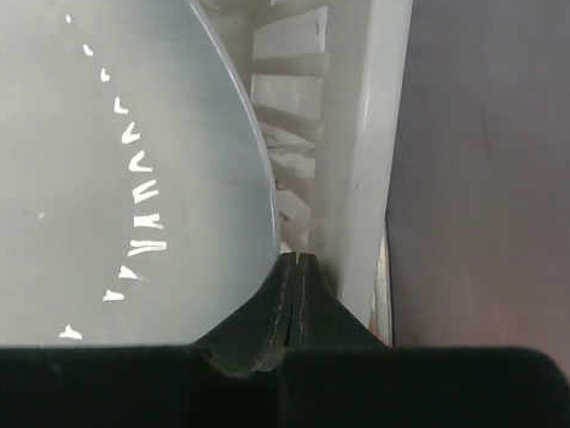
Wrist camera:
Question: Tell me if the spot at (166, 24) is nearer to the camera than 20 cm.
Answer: yep

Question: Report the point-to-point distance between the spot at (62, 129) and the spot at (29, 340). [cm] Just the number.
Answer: 7.2

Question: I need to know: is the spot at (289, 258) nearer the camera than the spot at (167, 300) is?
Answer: yep

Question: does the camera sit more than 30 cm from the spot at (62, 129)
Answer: nope

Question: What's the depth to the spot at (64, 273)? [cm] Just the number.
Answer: 16.3

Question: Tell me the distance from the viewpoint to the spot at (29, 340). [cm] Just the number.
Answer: 16.5

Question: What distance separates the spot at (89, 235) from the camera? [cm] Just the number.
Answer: 16.1

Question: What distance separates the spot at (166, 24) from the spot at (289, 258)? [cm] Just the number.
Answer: 7.6

